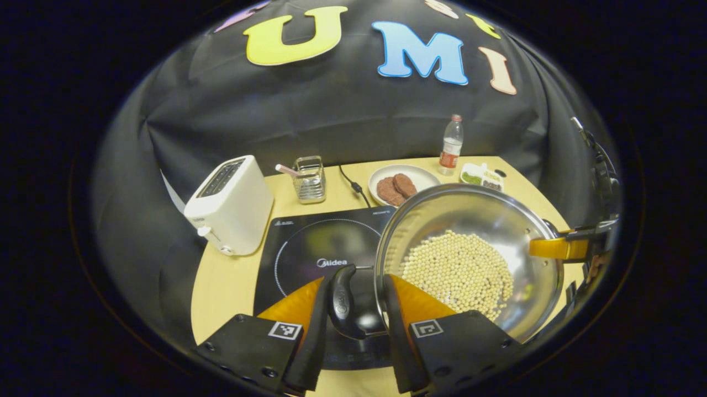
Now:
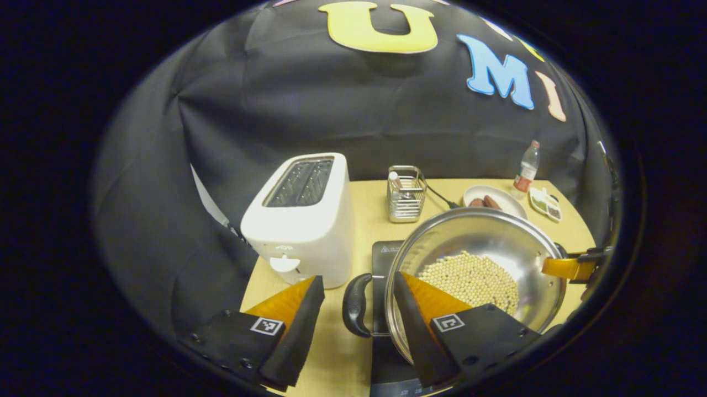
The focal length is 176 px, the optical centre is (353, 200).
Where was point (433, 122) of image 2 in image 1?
[343, 113]
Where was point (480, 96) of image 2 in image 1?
[395, 80]
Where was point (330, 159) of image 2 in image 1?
[243, 160]
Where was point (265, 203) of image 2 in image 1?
[195, 196]
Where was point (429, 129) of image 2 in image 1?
[340, 120]
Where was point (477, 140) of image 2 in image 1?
[397, 123]
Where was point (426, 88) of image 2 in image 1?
[332, 83]
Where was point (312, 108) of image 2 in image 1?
[239, 119]
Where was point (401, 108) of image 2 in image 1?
[309, 107]
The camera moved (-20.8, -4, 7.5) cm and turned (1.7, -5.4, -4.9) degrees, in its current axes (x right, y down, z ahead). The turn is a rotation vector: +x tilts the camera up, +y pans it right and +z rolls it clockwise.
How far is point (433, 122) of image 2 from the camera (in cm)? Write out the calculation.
Match in image 1: (343, 113)
Lens distortion: too large to triangulate
Depth ≈ 46.7 cm
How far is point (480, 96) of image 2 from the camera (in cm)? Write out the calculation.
Match in image 1: (395, 80)
Lens distortion: too large to triangulate
Depth ≈ 38.2 cm
